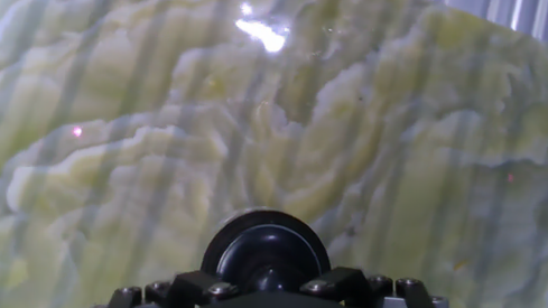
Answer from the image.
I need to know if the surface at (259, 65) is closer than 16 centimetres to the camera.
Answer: No
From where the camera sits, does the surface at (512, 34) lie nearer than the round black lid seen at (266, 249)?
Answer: No
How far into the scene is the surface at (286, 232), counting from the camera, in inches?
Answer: Estimated at 9.0 inches.
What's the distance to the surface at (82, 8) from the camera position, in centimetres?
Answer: Its depth is about 35.8 centimetres.
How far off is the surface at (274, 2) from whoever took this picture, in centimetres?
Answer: 37.5 centimetres from the camera.
